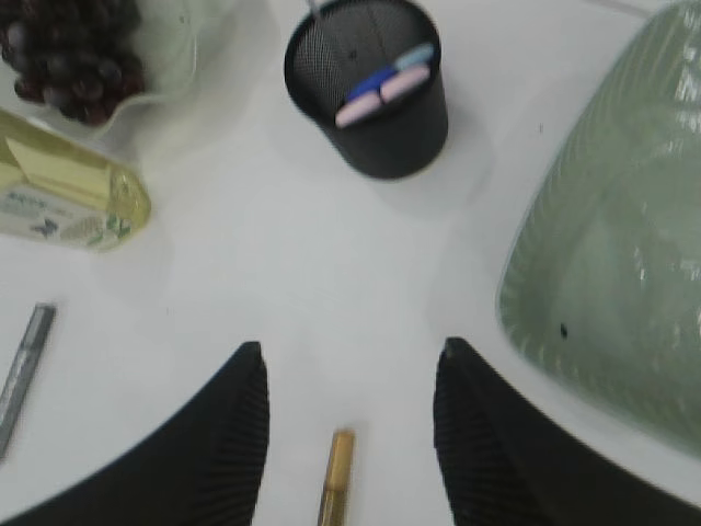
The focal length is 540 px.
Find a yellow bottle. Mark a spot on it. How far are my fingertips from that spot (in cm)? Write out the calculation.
Where the fingertips would meet: at (347, 355), depth ≈ 12.1 cm
Yellow bottle: at (67, 196), depth ≈ 32.4 cm
Ahead = object depth − fingertip depth = 32.4 − 12.1 = 20.3 cm
Right of the fingertips ≈ -17.0 cm
Down from the fingertips ≈ -5.3 cm
Straight-line distance = √(ahead² + right² + down²) = √(20.3² + (-17.0)² + (-5.3)²) = 27.0 cm
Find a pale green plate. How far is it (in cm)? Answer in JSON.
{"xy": [599, 296], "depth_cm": 32.3}
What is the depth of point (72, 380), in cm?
39.6
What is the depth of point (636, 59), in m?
0.273
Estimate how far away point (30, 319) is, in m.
0.412
